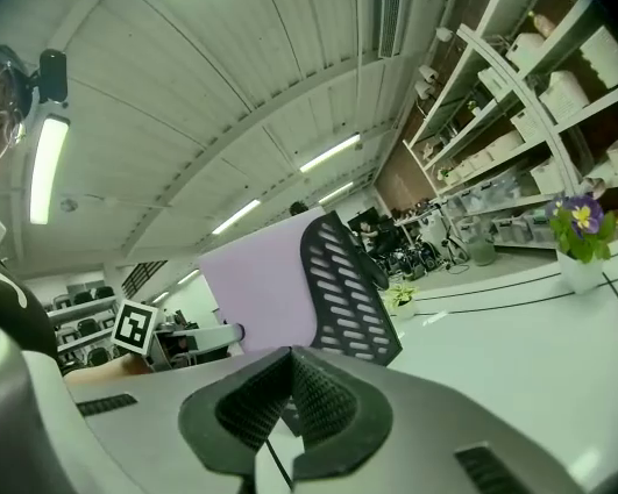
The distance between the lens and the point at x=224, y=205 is 363 cm.
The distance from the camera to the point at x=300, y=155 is 347 cm.
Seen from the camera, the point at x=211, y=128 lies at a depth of 178 cm.
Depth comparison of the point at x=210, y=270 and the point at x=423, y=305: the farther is the point at x=423, y=305.
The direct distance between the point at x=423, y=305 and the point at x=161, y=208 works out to 330 cm.
